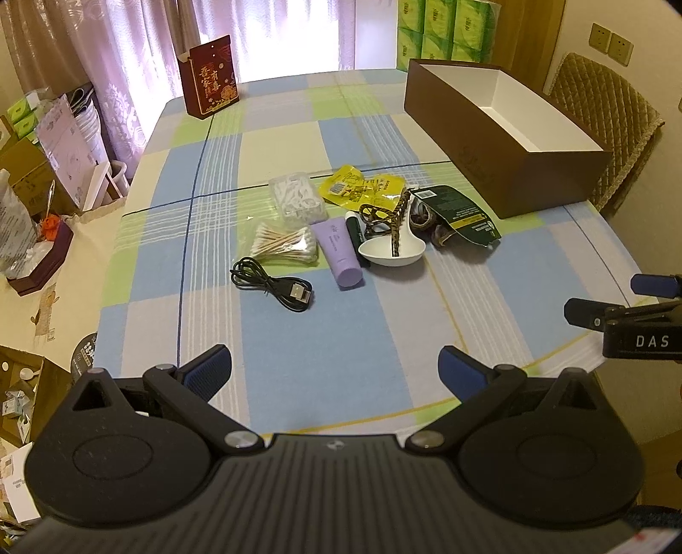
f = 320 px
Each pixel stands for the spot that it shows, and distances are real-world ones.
Prompt: Measure point (x=442, y=389) to point (x=367, y=154), straight line. Roughly is fine. Tell me briefly.
Response: 37cm

Prompt: Measure point (x=436, y=86) to point (x=541, y=319), straight line. Roughly is fine. Tell me briefly.
Response: 40cm

Prompt: Measure point (x=137, y=180) to point (x=375, y=39), straight line. Roughly is fine. Tell me briefly.
Response: 141cm

Prompt: Does point (x=442, y=389) sit beyond the 13cm mark from the camera? Yes or no?
Response: yes

Prompt: Camera distance of point (x=367, y=154)? Roughly is fine. Tell me briefly.
Response: Its depth is about 49cm.

Prompt: If I'm looking through this camera, how far away is point (x=106, y=155)? Roughly is fine. Tell me briefly.
Response: That's 128cm.

Prompt: Estimate depth: point (x=137, y=180). Roughly is fine. Tell me briefly.
Response: 47cm, roughly.

